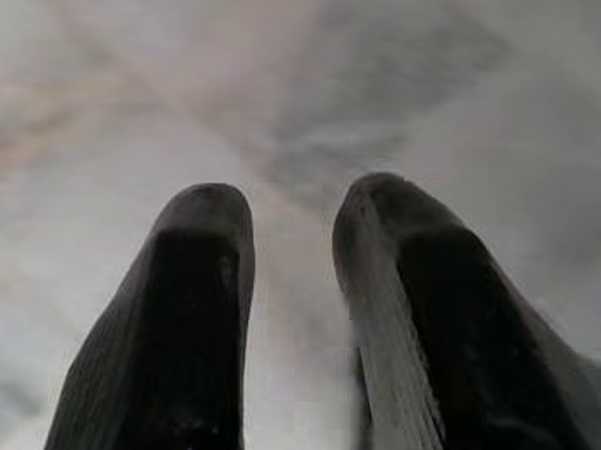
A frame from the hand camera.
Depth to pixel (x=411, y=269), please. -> 0.071 metres
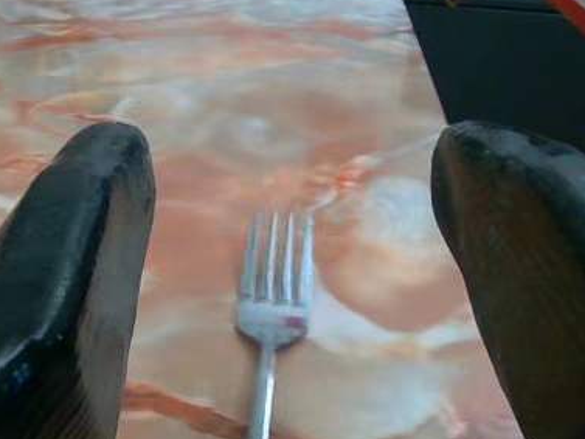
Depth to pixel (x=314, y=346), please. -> 0.189 metres
